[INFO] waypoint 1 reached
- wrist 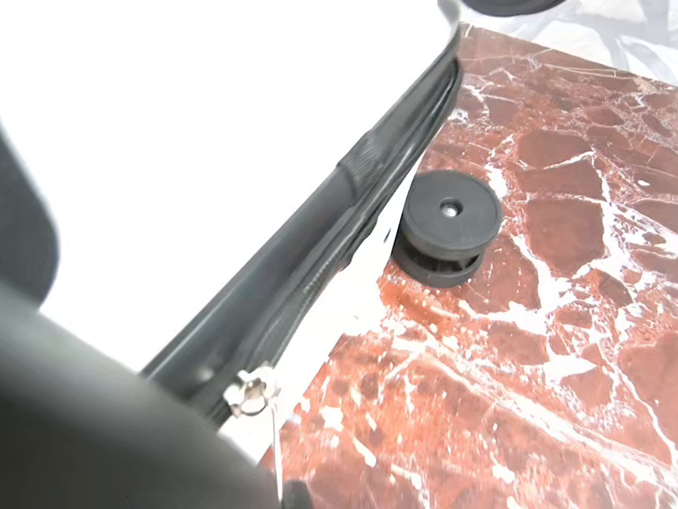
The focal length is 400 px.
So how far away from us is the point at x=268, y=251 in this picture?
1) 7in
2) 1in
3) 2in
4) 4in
4) 4in
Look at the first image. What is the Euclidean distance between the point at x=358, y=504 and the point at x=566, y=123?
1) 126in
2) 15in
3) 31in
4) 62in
2) 15in
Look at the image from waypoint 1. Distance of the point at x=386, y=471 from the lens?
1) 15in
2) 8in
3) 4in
2) 8in
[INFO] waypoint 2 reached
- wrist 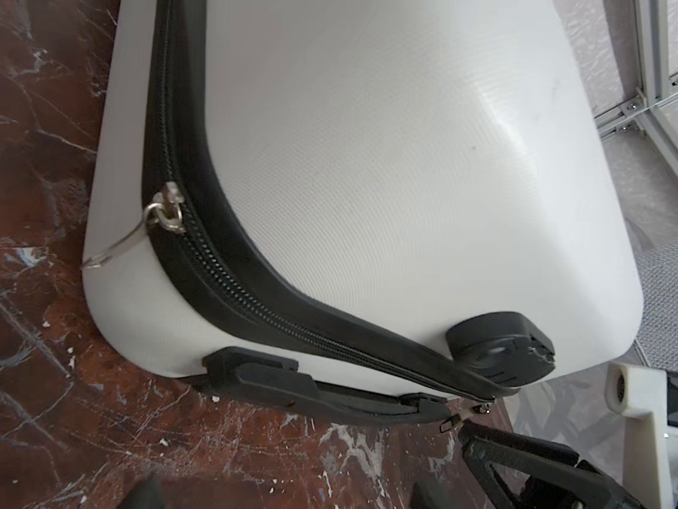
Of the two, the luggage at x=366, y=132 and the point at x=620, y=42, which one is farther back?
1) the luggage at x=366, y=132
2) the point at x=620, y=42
2) the point at x=620, y=42
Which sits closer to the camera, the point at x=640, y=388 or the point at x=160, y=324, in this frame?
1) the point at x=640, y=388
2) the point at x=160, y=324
2) the point at x=160, y=324
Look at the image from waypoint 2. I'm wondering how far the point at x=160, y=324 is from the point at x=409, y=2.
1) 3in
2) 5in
2) 5in
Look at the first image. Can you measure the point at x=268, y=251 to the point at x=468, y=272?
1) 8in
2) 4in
1) 8in
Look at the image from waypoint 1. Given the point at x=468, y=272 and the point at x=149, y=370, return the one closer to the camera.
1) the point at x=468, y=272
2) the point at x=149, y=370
2) the point at x=149, y=370
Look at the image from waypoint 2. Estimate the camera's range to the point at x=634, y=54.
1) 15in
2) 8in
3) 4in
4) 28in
4) 28in
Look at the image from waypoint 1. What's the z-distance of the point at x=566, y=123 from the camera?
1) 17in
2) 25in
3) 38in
1) 17in
